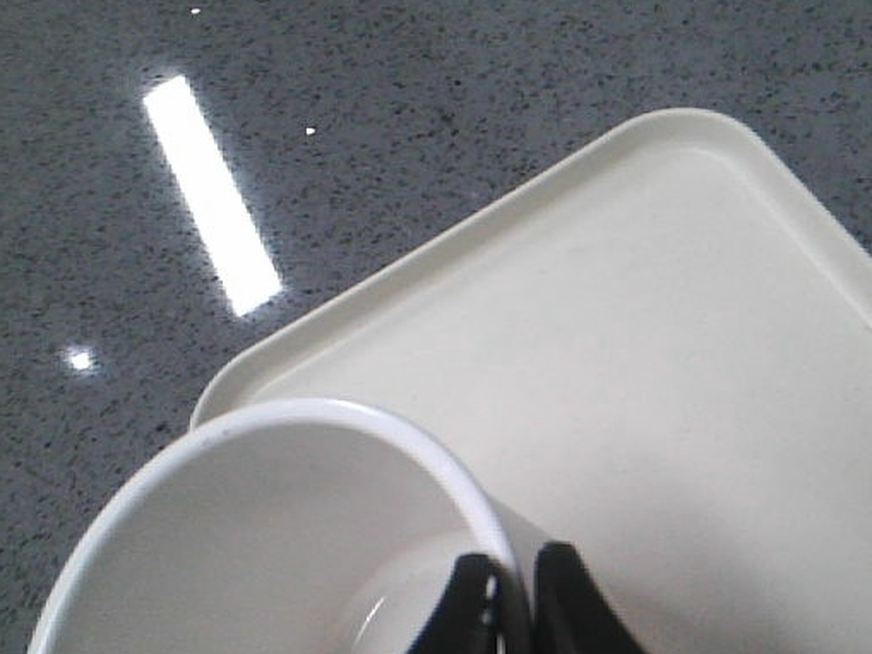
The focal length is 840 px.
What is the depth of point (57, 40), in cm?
40.8
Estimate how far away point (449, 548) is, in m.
0.186
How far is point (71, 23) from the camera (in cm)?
41.1
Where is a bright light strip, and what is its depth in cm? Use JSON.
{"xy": [247, 274], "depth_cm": 32.6}
